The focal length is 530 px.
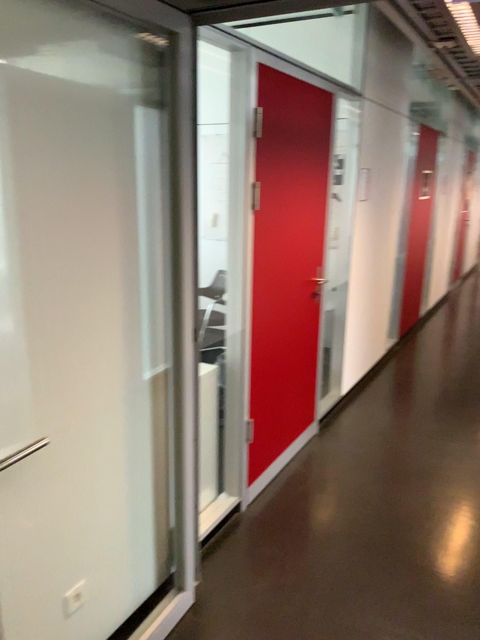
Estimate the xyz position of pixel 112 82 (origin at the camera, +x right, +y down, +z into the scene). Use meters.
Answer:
(-0.36, -0.66, 1.53)

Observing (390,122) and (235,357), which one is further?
(390,122)

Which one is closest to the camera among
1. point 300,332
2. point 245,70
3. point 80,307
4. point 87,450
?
point 80,307

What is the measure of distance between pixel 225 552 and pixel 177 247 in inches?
55.2

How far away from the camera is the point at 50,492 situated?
1.53 meters

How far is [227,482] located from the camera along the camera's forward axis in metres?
2.60

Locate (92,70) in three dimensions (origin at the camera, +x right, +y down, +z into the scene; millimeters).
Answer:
(-403, -669, 1469)

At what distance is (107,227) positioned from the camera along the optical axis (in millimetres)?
1610

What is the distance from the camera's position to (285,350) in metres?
2.93

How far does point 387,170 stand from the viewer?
14.7 feet

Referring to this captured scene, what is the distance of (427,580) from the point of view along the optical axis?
2.24 meters

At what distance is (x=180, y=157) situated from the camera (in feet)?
5.98

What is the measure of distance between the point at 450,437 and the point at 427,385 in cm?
92

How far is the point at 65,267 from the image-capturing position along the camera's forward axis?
1.48 metres

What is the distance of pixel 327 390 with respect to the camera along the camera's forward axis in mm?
3635

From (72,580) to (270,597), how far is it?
0.85m

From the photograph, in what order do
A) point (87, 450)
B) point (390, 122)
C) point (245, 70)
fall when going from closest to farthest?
point (87, 450)
point (245, 70)
point (390, 122)

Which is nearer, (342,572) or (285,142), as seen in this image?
(342,572)

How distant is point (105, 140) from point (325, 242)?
7.21ft

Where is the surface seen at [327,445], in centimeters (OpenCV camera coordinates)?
(56, 83, 337)

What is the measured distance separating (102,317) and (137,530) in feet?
2.74

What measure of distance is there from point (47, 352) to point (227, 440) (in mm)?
1278

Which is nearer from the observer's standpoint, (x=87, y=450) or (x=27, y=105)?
(x=27, y=105)
